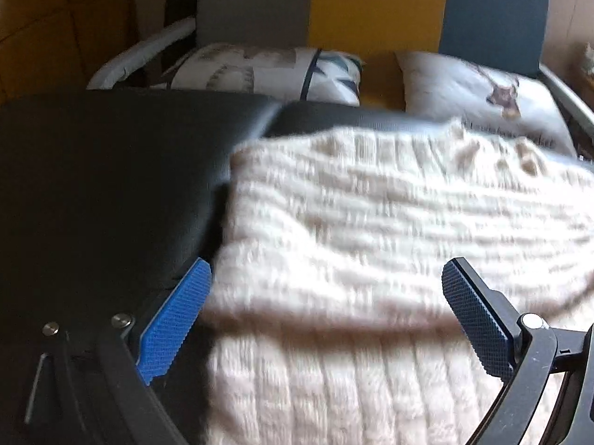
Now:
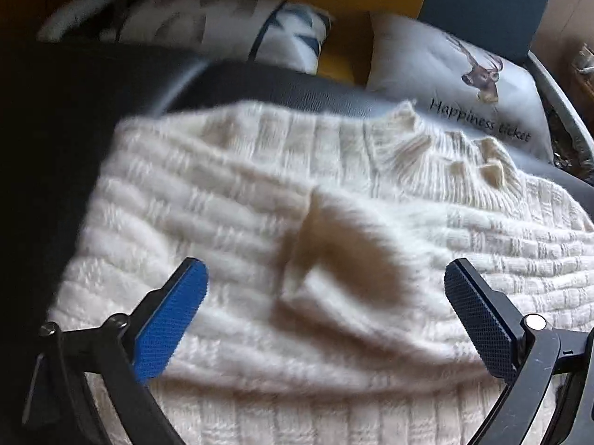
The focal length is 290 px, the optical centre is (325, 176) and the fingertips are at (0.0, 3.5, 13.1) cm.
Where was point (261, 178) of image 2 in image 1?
[372, 177]
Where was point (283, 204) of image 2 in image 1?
[393, 194]
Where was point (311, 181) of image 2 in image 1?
[406, 178]
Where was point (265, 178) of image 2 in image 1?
[375, 177]
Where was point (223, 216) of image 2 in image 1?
[349, 206]
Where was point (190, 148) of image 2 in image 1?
[312, 160]
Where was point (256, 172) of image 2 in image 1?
[368, 173]
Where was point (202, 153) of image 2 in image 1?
[324, 163]
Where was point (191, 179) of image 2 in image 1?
[318, 181]
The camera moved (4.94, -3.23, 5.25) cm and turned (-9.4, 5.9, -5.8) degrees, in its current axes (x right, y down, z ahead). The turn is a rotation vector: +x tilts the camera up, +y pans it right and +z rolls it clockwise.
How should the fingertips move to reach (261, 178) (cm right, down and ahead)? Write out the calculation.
Same point in image 1: (372, 177)
Lens distortion: small
With the camera's turn undone = (372, 177) rotated by (9.4, -5.9, 5.8) degrees = (344, 133)
Shift in x = 344 - 261 = 83 px
Pixels from centre = 344 - 325 = 19 px
Depth = (focal length * move right - pixels from centre * move ahead) / shift = (290 * 4.94 - 19 * 5.25) / 83 = (1432.6 - 99.75) / 83 = 1332.85 / 83 = 16.1 cm
Right of the camera = (x - centre x) * depth / focal length = (261 - 325) * 16.1 / 290 = -3.6 cm
Down from the camera = (y - centre y) * depth / focal length = (178 - 176) * 16.1 / 290 = 0.1 cm
Offset = (right, down, depth) - fingertips = (-3.6, 0.1, 16.1) - (0.0, 3.5, 13.1) = (-3.6, -3.4, 3.0) cm
If I closed now, would that point be between the fingertips? no
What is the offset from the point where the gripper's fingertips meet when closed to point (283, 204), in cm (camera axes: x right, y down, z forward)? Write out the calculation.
Same point in image 1: (393, 194)
Lens distortion: small
With the camera's turn undone = (393, 194) rotated by (9.4, -5.9, 5.8) degrees = (362, 152)
Shift in x = 362 - 283 = 79 px
Pixels from centre = 362 - 325 = 37 px
Depth = (focal length * move right - pixels from centre * move ahead) / shift = (290 * 4.94 - 37 * 5.25) / 79 = (1432.6 - 194.25) / 79 = 1238.35 / 79 = 15.7 cm
Right of the camera = (x - centre x) * depth / focal length = (283 - 325) * 15.7 / 290 = -2.3 cm
Down from the camera = (y - centre y) * depth / focal length = (204 - 176) * 15.7 / 290 = 1.5 cm
Offset = (right, down, depth) - fingertips = (-2.3, 1.5, 15.7) - (0.0, 3.5, 13.1) = (-2.3, -2.0, 2.6) cm
If I closed now, would that point be between the fingertips? no
